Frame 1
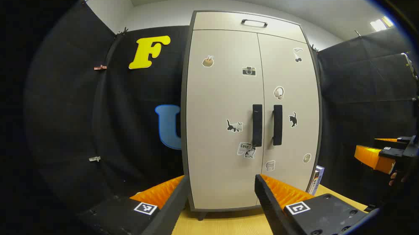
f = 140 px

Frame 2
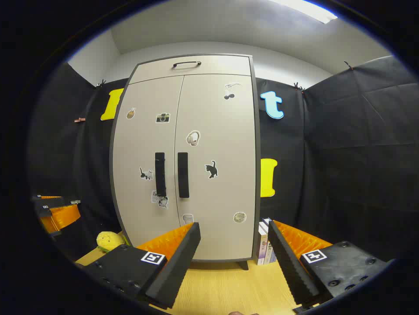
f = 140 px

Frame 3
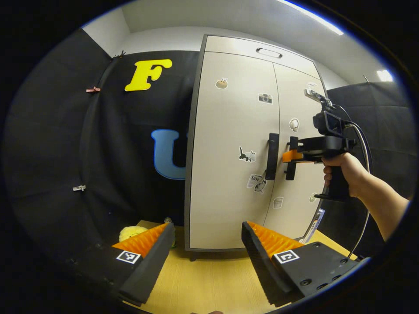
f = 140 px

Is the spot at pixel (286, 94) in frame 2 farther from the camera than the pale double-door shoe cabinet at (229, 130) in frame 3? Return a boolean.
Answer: True
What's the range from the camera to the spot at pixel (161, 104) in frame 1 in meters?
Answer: 0.810 m
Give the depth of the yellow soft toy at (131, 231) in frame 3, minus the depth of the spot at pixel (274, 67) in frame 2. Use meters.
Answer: -0.516 m
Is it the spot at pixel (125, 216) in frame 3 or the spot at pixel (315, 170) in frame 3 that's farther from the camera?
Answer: The spot at pixel (125, 216) in frame 3
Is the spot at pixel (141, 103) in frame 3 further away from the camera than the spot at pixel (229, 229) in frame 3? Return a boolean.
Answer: True
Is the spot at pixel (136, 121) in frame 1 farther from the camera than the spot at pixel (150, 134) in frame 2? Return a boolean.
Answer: True
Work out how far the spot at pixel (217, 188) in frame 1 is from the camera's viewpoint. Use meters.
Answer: 0.428 m
